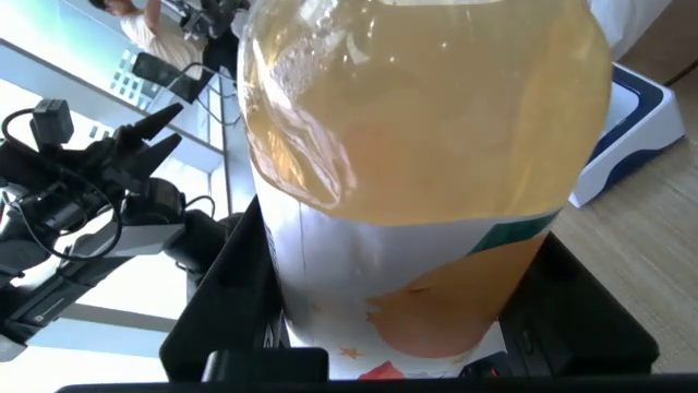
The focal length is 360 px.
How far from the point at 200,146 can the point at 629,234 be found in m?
2.869

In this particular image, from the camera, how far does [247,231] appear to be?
0.096 m

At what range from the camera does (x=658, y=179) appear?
0.321 meters

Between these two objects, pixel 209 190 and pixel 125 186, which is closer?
pixel 125 186

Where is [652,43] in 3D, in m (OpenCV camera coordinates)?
(0.325, -0.163, 0.375)

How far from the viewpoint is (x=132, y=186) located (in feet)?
1.437

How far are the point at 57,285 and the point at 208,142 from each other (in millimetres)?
2668

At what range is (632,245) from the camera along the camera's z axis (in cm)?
31.3

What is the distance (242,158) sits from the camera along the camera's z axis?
8.900 ft

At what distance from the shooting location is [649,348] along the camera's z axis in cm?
6.8

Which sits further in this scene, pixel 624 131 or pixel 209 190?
pixel 209 190

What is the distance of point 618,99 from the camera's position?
1.021ft

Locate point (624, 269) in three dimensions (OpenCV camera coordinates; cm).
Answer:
(24.4, 6.4, 30.9)

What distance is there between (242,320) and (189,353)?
1.1 centimetres

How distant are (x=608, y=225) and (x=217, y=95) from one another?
10.974 feet

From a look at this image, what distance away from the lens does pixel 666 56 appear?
36.0 centimetres

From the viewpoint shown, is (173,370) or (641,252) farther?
(641,252)

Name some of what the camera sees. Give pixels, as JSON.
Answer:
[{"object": "bottle", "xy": [424, 142]}]
